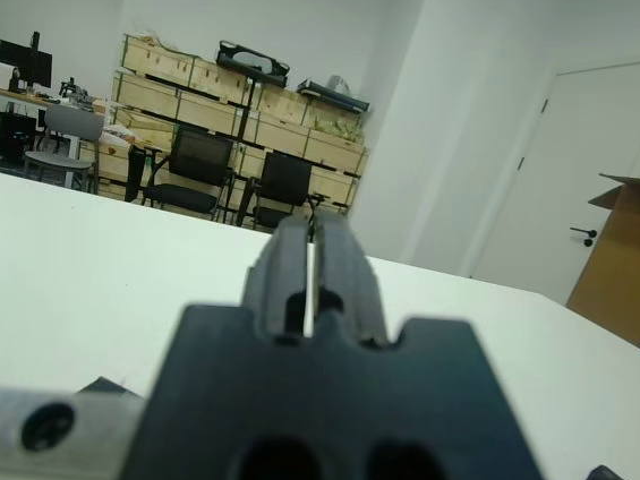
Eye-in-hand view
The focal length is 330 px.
What's the distance from my viewpoint to the spot at (564, 293), in m? A rough figure will do.

Looks like 2.1 m.

I need to know: is the spot at (219, 289) over 0.74 m from the camera? Answer yes or no.

no

What's the range from the camera to the spot at (564, 84), in m? A rough figure will do.

I'd estimate 2.5 m.

distance camera the spot at (523, 75)
I need it in m. A rough figure will do.

Roughly 2.7 m from the viewpoint.

Can you estimate how far the spot at (564, 84) is from the spot at (160, 183), in m? A rough figure will do.

Around 3.0 m, point to point.

